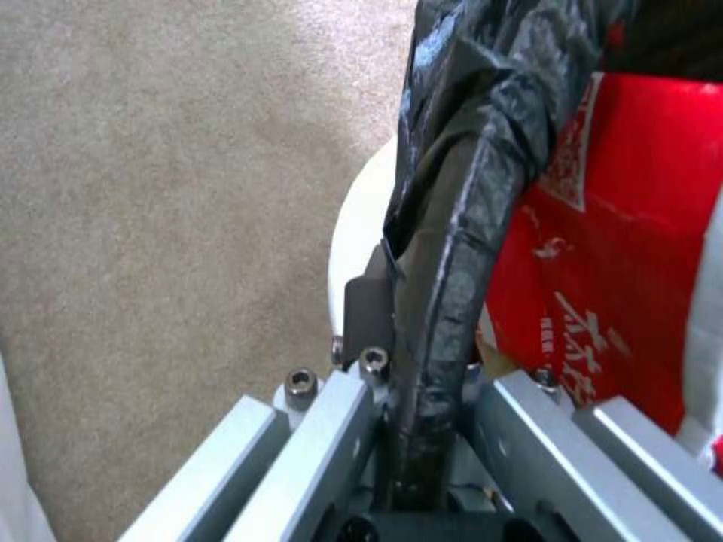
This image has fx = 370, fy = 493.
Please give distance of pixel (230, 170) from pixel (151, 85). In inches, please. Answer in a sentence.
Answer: The distance from pixel (230, 170) to pixel (151, 85) is 5.0 inches.
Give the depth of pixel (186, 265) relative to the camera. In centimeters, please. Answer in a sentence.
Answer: The estimated depth of pixel (186, 265) from the camera is 42.3 centimeters.
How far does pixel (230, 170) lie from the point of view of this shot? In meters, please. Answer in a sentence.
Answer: From where the picture was taken, pixel (230, 170) is about 0.472 meters away.
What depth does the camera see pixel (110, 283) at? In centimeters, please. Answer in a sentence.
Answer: Seen from the camera, pixel (110, 283) lies at a depth of 39.0 centimeters.
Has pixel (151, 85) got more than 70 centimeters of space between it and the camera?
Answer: Nope.
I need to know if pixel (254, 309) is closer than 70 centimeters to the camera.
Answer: Yep.
